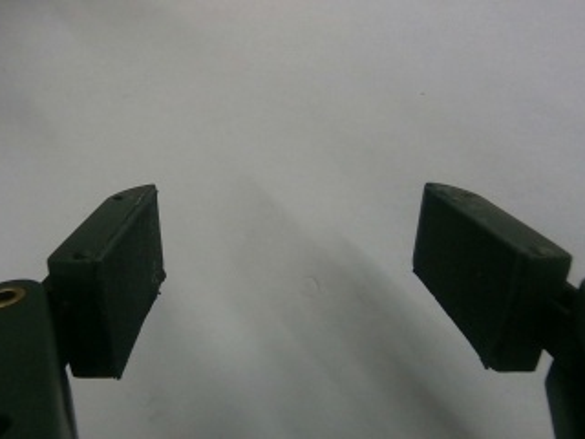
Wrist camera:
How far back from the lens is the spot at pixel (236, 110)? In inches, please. 6.5 inches
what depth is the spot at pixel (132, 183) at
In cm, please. 15.6 centimeters
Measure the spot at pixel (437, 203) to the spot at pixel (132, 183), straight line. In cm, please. 11.8 centimeters
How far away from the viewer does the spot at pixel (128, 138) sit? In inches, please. 6.6 inches
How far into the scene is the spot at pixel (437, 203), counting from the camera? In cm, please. 8.9 centimeters
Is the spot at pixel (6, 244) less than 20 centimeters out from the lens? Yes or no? yes
